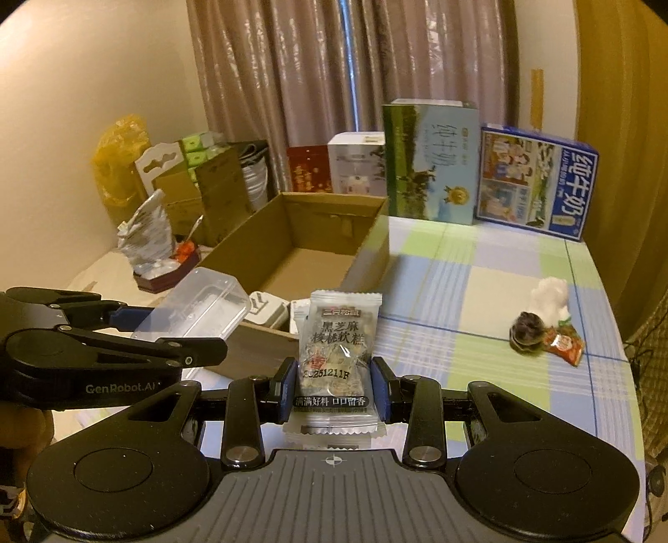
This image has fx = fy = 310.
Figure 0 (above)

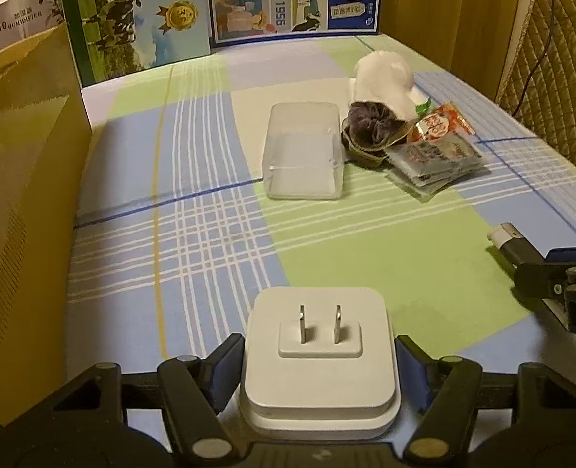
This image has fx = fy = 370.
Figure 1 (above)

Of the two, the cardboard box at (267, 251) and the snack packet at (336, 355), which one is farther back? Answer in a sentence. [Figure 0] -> Comparing the cardboard box at (267, 251) with the snack packet at (336, 355), the object at greater depth is the cardboard box.
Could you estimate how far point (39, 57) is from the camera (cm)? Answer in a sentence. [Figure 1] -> Point (39, 57) sits 20.2 centimetres from the camera.
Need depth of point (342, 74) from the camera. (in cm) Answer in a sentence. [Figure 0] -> Measured from the camera, point (342, 74) is 131.9 centimetres away.
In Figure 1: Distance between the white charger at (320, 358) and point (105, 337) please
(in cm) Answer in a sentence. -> The 3D distance between the white charger at (320, 358) and point (105, 337) comes to 13.1 centimetres.
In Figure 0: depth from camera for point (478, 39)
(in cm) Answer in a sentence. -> From the lens, point (478, 39) is about 99.1 centimetres away.
